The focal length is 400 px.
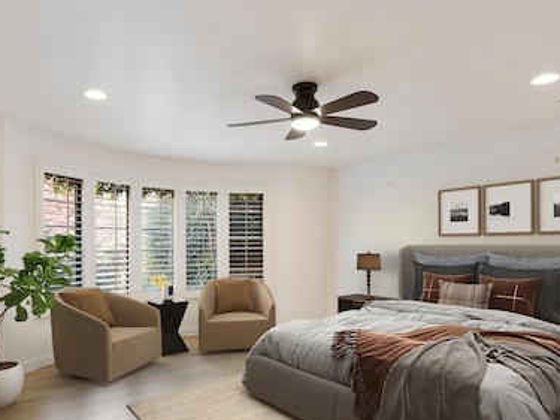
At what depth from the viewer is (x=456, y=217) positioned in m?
4.95

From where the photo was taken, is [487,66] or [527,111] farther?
[527,111]

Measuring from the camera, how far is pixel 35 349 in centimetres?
388

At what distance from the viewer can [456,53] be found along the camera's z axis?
277 centimetres

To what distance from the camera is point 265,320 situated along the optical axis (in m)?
4.83

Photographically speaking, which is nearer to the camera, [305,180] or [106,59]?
[106,59]

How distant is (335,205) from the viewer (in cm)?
644

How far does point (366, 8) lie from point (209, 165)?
3973 millimetres

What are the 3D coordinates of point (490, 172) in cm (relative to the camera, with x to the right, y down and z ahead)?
(233, -39, 475)

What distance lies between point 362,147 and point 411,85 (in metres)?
1.90

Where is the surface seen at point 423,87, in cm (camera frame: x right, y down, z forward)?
(110, -93, 332)

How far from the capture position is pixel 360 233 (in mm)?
6003

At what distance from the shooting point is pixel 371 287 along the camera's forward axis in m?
5.74

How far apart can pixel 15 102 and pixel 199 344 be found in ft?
10.4

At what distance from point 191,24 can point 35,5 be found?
81 centimetres

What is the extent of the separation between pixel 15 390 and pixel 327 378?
2.47 meters

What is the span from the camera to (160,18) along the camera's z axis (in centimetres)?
221

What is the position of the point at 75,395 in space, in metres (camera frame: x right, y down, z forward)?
(-1.81, 1.63, 3.19)

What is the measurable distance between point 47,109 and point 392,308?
3856 millimetres

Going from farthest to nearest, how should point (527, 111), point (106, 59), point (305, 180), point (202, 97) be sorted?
point (305, 180)
point (527, 111)
point (202, 97)
point (106, 59)

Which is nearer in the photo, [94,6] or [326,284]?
[94,6]

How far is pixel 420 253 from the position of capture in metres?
5.01

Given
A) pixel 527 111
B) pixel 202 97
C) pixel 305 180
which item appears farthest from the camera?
pixel 305 180
